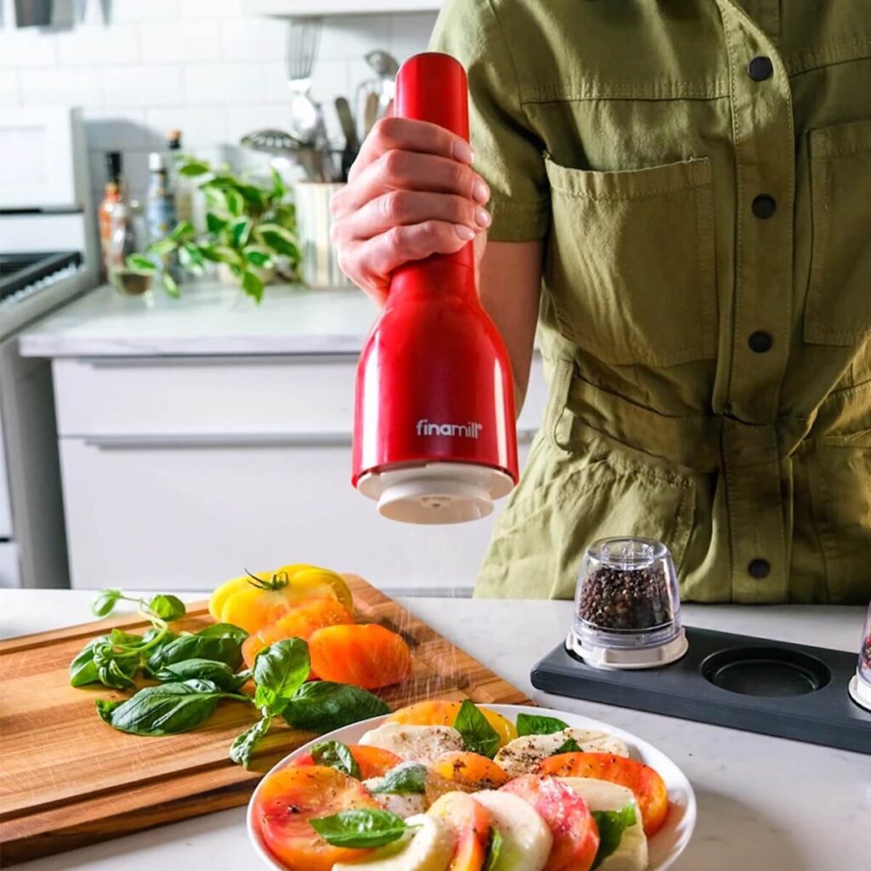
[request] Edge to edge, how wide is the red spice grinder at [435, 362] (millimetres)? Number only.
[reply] 67
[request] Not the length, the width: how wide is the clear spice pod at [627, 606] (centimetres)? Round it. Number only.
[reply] 6
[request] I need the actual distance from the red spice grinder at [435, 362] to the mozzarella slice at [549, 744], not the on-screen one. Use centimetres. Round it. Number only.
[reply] 19
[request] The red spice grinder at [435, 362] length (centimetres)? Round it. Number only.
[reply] 21
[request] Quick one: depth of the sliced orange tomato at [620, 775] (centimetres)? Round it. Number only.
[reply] 92
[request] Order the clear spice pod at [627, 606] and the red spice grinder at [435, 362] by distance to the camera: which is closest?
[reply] red spice grinder
